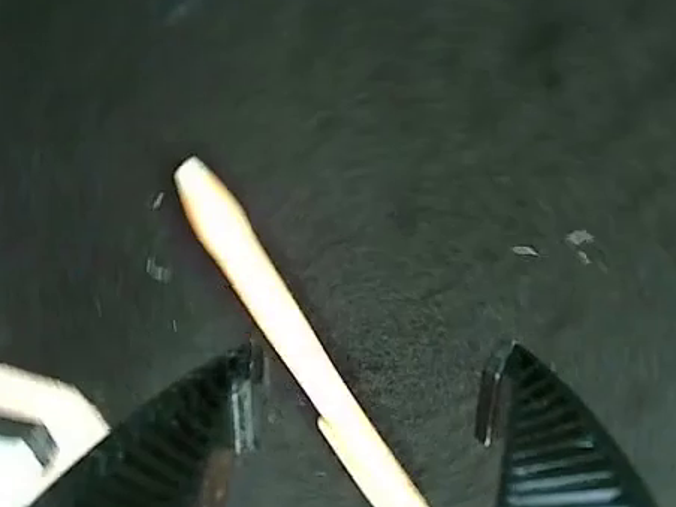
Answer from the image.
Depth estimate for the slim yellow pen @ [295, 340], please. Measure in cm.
20.5 centimetres
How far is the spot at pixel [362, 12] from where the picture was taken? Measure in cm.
16.6 centimetres
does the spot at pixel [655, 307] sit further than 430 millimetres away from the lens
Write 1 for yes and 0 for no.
0
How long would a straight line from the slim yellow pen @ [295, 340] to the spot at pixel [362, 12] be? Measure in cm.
9.6 centimetres
